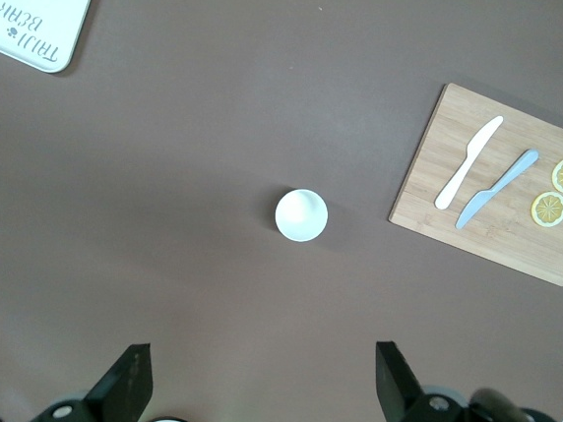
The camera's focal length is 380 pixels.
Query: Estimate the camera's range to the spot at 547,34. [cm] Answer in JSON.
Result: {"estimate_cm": 58.5}
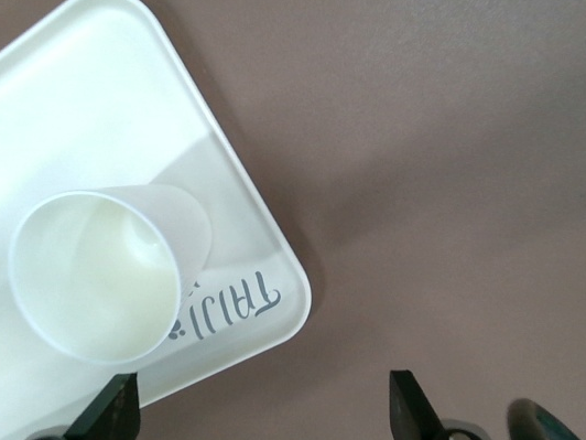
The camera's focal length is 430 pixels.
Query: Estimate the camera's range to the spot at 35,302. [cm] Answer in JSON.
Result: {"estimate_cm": 18.8}
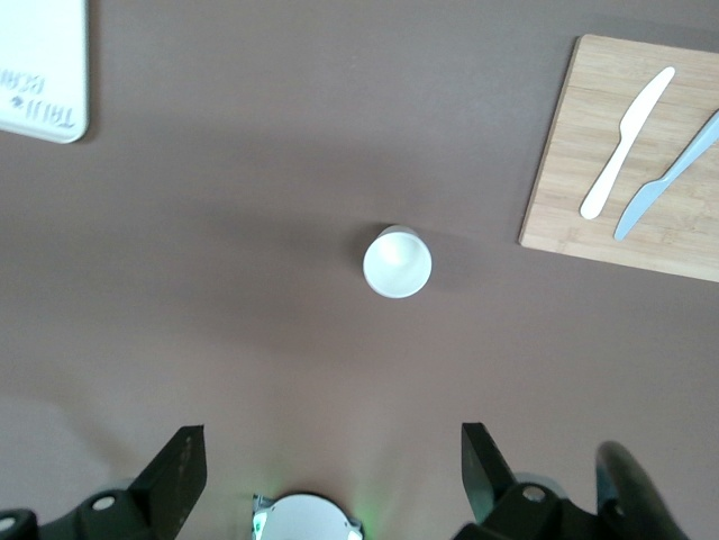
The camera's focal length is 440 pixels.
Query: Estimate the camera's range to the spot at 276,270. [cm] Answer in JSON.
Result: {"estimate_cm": 59.4}
